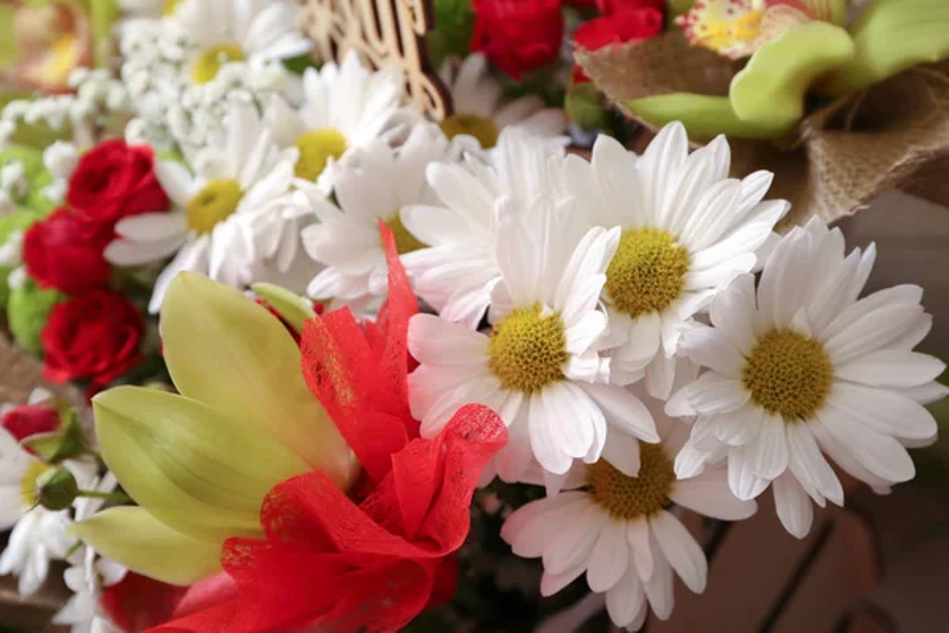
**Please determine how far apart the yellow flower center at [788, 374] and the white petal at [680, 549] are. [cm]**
roughly 4.8 cm

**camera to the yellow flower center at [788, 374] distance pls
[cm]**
roughly 26.4 cm

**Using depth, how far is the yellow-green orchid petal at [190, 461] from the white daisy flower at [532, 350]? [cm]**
roughly 7.6 cm

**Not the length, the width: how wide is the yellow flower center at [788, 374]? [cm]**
roughly 1.9 cm

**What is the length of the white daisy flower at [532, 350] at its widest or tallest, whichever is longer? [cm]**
roughly 6.1 cm

